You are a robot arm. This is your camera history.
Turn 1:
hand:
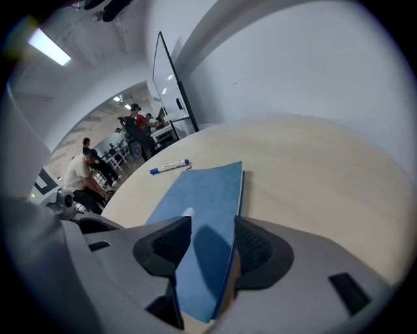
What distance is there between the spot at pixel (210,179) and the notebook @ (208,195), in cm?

Roughly 3.5 cm

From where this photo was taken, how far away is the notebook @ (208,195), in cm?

Roughly 15.1 cm

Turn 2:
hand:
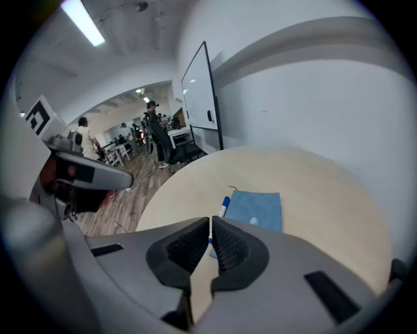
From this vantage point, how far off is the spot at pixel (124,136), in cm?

Roughly 406.6 cm

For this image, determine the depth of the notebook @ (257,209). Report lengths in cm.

Roughly 25.7 cm

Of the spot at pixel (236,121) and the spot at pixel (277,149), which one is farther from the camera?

The spot at pixel (236,121)

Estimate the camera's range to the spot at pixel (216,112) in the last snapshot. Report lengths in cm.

Roughly 92.8 cm

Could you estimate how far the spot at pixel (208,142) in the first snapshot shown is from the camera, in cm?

Roughly 38.1 cm

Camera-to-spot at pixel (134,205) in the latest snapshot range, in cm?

Roughly 148.2 cm

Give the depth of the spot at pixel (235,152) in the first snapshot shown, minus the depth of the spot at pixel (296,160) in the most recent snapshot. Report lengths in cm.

-20.2 cm

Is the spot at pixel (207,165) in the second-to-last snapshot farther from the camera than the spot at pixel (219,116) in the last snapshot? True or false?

False

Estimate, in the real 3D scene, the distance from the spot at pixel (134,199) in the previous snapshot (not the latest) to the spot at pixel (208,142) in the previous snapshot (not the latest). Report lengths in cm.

Roughly 31.5 cm

